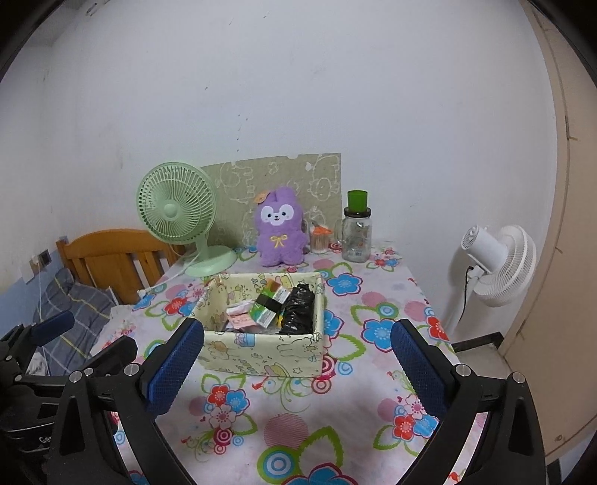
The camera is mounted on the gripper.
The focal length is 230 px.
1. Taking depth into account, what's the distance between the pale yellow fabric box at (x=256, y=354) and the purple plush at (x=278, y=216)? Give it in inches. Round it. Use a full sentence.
A straight line from the pale yellow fabric box at (x=256, y=354) to the purple plush at (x=278, y=216) would be 16 in long.
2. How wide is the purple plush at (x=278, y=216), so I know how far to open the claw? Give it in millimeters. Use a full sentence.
The width across the purple plush at (x=278, y=216) works out to 124 mm.
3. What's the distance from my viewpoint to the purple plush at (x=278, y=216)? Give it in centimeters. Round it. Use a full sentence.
The purple plush at (x=278, y=216) appears at a camera distance of 62 cm.
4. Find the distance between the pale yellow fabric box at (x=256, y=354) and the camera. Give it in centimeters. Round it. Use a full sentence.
The pale yellow fabric box at (x=256, y=354) appears at a camera distance of 29 cm.
